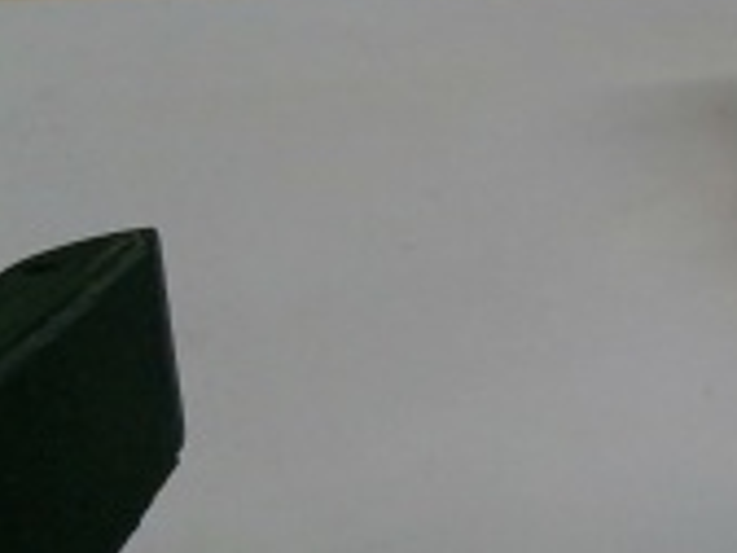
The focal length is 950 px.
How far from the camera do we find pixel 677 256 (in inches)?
10.85

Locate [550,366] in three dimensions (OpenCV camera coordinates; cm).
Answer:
(4.8, 2.4, 24.4)

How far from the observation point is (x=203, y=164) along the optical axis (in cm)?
30.0

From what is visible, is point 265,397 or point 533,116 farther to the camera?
point 533,116

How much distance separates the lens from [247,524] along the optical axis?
0.692 feet

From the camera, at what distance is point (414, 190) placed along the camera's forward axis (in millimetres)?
294

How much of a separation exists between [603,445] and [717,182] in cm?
12.1

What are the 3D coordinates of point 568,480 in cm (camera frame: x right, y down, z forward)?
(4.7, 4.8, 21.9)

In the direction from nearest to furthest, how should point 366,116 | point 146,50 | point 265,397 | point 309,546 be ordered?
1. point 309,546
2. point 265,397
3. point 366,116
4. point 146,50

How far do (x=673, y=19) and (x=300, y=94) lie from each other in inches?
6.49

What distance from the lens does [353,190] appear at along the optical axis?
29.3cm

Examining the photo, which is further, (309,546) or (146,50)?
(146,50)

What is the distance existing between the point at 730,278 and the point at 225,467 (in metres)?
0.151

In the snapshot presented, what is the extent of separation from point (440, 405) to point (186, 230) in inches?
3.58

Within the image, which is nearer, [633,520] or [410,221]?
[633,520]

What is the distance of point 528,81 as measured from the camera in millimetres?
343

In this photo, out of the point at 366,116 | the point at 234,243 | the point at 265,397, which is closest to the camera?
the point at 265,397

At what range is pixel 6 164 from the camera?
296 millimetres

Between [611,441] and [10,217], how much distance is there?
17.1 centimetres

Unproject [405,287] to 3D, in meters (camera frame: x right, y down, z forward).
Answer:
(0.011, 0.003, 0.263)

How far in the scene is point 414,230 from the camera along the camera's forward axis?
0.281 m

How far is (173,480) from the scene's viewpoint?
0.218 meters

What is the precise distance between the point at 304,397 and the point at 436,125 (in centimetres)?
12.1
